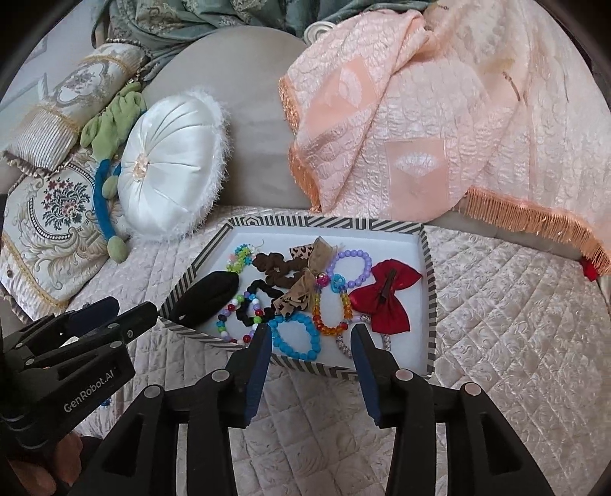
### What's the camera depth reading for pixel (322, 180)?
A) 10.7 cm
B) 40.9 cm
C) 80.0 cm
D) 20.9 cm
B)

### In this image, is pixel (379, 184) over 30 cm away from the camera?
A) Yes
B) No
A)

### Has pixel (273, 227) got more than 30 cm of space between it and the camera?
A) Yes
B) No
A)

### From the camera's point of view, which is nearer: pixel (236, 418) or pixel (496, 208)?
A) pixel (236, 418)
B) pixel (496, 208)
A)

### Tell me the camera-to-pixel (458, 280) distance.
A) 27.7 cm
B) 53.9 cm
A)

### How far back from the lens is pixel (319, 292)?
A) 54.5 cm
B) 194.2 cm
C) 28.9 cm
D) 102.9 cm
C)

